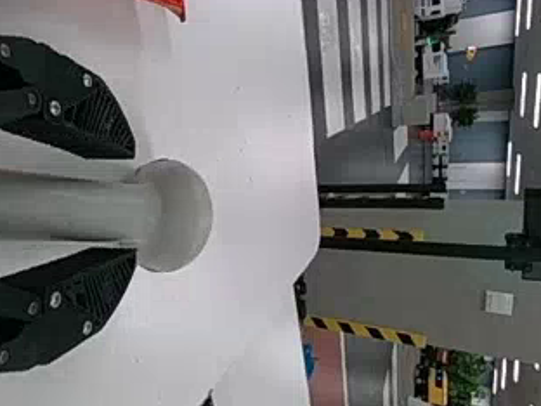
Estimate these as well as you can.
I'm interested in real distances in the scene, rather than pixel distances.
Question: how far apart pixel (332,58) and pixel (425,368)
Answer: About 9.17 m apart.

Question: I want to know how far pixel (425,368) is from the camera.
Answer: Its depth is about 9.70 m.

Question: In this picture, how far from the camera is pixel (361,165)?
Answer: Looks like 4.25 m.

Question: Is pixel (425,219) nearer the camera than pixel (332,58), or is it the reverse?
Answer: Pixel (425,219) is the nearer one.

